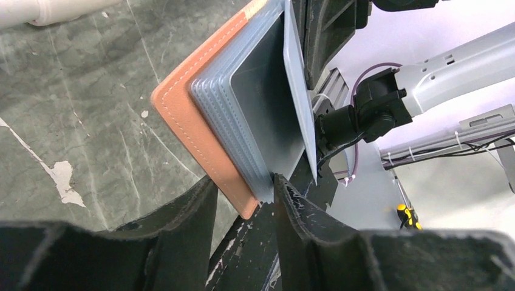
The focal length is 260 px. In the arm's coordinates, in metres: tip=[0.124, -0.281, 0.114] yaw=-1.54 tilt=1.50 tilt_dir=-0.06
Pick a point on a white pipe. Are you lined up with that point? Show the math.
White pipe: pixel (15, 16)
Spot straight below the gripper: (246, 177)
Gap right in the picture ≈ -0.122 m
Gap up in the picture ≈ 0.057 m
Picture right, in the arm's axes = (cos(yaw), sin(yaw)) = (cos(-1.54), sin(-1.54)) = (0.031, -1.000)
Picture up, in the arm's axes = (-sin(yaw), cos(yaw)) = (1.000, 0.031)
Move = gap right * picture right + gap up * picture up = -0.122 * (0.031, -1.000) + 0.057 * (1.000, 0.031) = (0.053, 0.124) m
Goal = tip + move = (0.124, -0.281) + (0.053, 0.124) = (0.177, -0.157) m
Distance to move = sqrt(0.053^2 + 0.124^2) = 0.135 m
Lined up (within 0.02 m)? 0.135 >= 0.02, so no
